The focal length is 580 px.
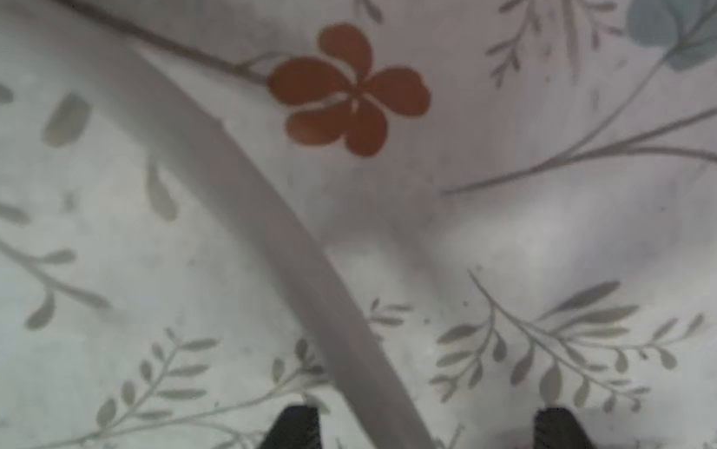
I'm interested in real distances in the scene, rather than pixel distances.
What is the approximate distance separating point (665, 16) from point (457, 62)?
0.028 meters

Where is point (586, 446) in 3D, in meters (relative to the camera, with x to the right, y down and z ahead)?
(0.033, 0.029, 0.087)

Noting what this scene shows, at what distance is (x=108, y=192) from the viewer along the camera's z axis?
8.4 cm

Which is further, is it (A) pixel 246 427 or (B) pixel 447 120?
(A) pixel 246 427

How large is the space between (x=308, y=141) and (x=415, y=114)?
1.5 centimetres

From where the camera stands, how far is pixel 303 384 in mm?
113

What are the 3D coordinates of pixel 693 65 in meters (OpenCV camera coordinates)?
(0.046, -0.020, 0.073)

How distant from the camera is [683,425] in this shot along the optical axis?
13.1 centimetres

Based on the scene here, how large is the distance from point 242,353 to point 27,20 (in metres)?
0.060

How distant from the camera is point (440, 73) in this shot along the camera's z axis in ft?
0.242

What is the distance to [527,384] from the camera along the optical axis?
4.68 inches

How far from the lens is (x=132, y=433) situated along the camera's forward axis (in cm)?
11.9

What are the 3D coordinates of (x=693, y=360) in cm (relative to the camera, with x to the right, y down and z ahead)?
(6.8, 2.5, 11.6)

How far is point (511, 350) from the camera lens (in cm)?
11.2

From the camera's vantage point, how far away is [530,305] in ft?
0.342

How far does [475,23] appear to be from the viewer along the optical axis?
2.71 inches

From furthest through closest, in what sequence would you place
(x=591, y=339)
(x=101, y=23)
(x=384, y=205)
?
(x=591, y=339)
(x=384, y=205)
(x=101, y=23)

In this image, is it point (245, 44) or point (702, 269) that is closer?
point (245, 44)

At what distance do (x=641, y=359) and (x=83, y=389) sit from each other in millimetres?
102

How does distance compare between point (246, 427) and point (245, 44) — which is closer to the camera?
point (245, 44)

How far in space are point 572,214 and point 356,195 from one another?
3.5cm

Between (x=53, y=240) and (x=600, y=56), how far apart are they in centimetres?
7.9

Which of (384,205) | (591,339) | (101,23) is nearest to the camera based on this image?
(101,23)
